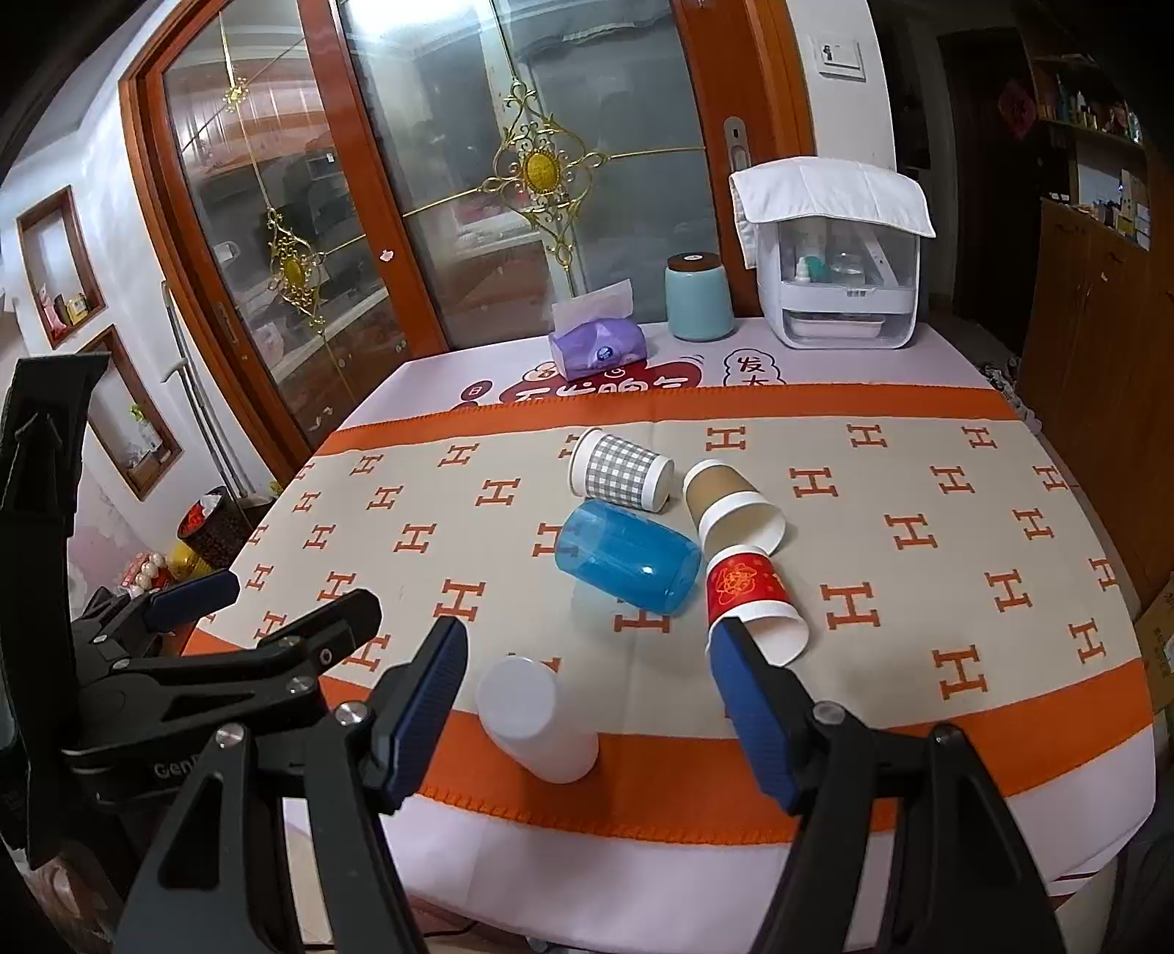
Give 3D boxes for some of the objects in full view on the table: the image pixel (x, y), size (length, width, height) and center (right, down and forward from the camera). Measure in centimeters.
- white plastic cup: [522, 707], [6.0, 4.8, 8.9], [-2.6, 15.7, 24.6] cm
- blue transparent cup: [642, 562], [10.6, 5.8, 6.1], [3.5, 7.2, 35.1] cm

